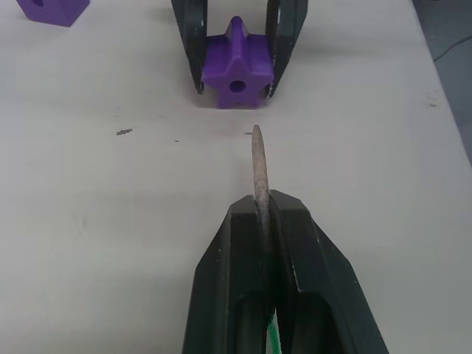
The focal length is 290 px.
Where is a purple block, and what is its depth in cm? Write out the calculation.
Location: (238, 69)
Endpoints: (236, 17), (238, 102)
Size in the image = √((238 - 236)² + (102 - 17)²) = 85 px
Actual size ≈ 3.8 cm
Depth = focal length × actual size / size in the image = 290 × 3.8 / 85 = 13.0 cm
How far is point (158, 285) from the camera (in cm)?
10.0
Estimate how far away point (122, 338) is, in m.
0.09
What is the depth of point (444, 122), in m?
0.14
